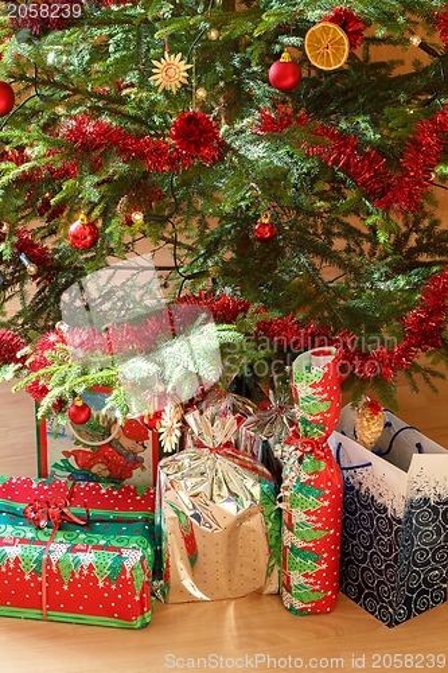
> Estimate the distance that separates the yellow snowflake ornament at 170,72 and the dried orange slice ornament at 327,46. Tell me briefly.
Estimated: 0.23 m.
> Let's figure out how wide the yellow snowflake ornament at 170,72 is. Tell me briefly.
Around 0.05 m across.
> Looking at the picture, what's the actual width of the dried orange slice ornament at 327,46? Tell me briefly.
Just about 0.07 m.
